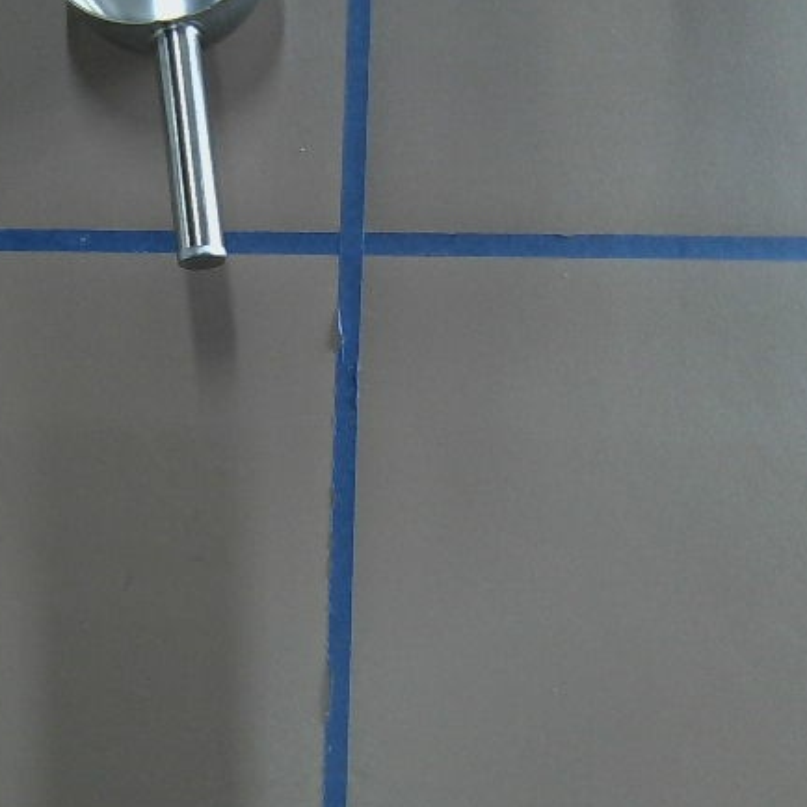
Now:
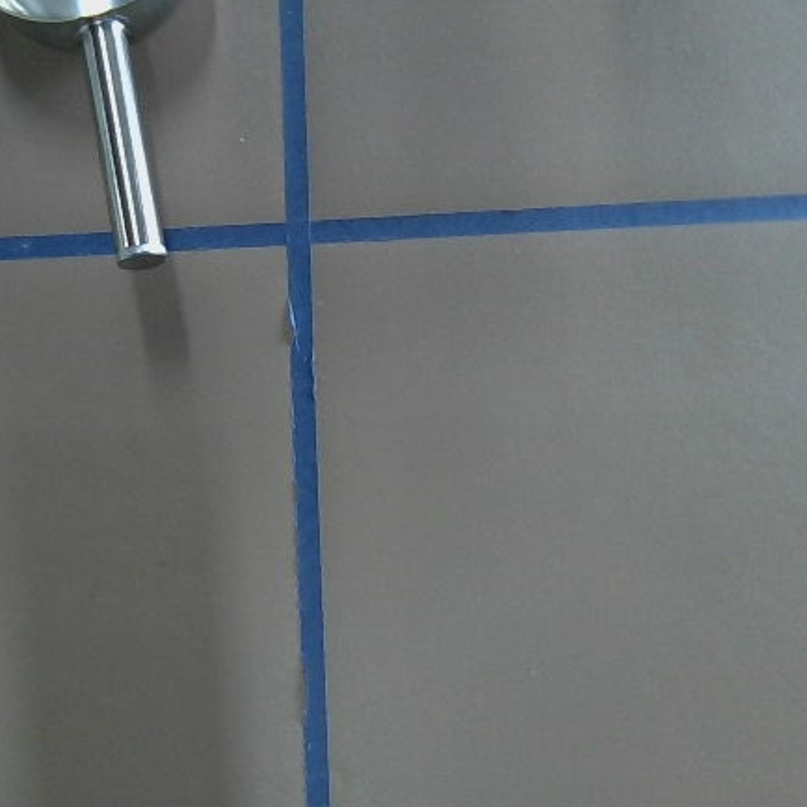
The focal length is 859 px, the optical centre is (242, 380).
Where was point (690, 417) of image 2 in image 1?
[727, 449]
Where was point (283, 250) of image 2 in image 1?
[336, 259]
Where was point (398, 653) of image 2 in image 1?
[424, 662]
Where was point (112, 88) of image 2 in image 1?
[183, 92]
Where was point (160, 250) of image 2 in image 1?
[221, 251]
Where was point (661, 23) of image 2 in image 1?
[722, 60]
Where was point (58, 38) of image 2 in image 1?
[132, 39]
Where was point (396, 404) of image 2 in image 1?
[437, 417]
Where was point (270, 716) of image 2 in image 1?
[293, 715]
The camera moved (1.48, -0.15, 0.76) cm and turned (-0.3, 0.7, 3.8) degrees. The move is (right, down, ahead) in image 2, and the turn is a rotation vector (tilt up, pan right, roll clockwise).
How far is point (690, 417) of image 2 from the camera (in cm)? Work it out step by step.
Match in image 1: (727, 449)
Lens distortion: small
With the camera's turn undone = (727, 449) rotated by (0.3, -0.7, -3.8) degrees = (716, 412)
Shift in x = 716 - 690 = 26 px
Pixels from centre = 716 - 242 = 474 px
Depth = (focal length · move right - pixels from centre · move ahead) / shift = (859 · 1.48 - 474 · 0.76) / 26 = (1271.32 - 360.24) / 26 = 911.08 / 26 = 35.0 cm
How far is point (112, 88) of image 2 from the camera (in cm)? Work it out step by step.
Match in image 1: (183, 92)
Lens distortion: small
With the camera's turn undone = (183, 92) rotated by (0.3, -0.7, -3.8) degrees = (153, 92)
Shift in x = 153 - 112 = 41 px
Pixels from centre = 153 - 242 = -89 px
Depth = (focal length · move right - pixels from centre · move ahead) / shift = (859 · 1.48 - (-89) · 0.76) / 41 = (1271.32 - (-67.64)) / 41 = 1338.96 / 41 = 32.7 cm
